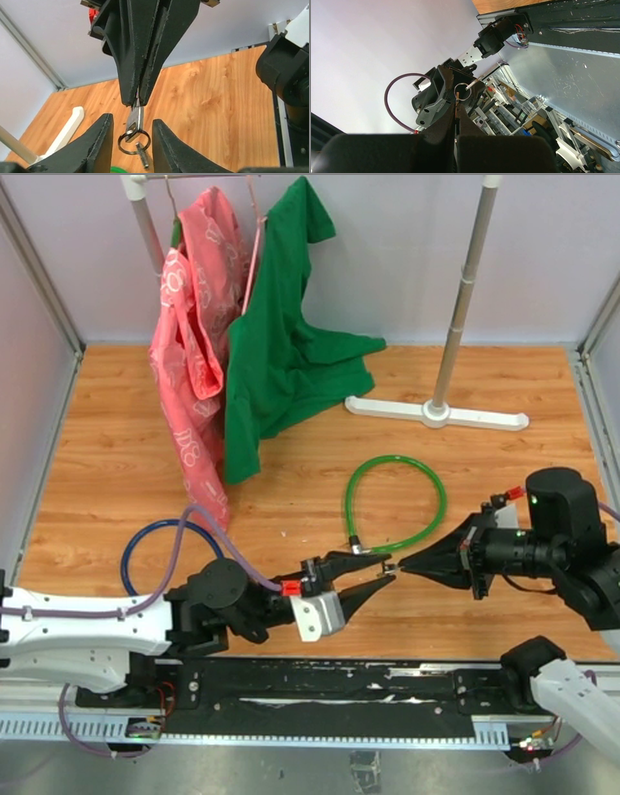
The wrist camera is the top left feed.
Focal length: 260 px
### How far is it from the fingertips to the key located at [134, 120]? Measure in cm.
0.8 cm

